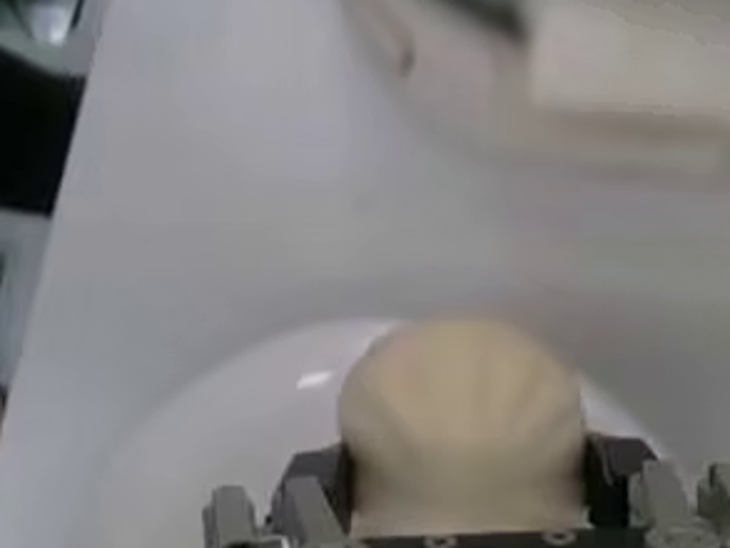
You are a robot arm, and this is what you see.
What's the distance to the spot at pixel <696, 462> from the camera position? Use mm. 391 mm
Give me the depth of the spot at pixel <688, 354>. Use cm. 40.2 cm
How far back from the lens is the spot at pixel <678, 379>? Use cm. 40.0 cm
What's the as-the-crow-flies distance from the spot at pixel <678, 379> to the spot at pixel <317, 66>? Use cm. 24.9 cm
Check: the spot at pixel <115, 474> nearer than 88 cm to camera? yes
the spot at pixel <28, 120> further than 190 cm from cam no
